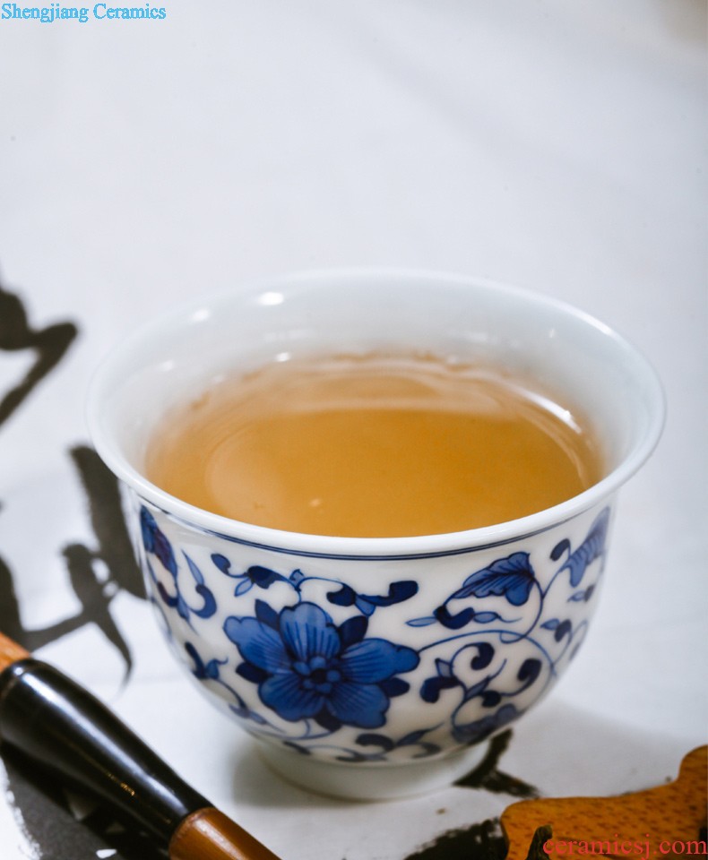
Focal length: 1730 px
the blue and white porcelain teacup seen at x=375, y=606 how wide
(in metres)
0.063 metres
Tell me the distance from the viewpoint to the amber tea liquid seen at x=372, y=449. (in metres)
0.224 metres
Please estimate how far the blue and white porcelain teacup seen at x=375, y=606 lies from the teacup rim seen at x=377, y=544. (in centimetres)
1.0 centimetres
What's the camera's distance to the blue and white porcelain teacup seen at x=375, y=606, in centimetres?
19.5 centimetres
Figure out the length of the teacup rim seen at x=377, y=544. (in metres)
0.064 metres
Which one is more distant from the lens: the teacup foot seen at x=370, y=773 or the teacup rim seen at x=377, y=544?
the teacup foot
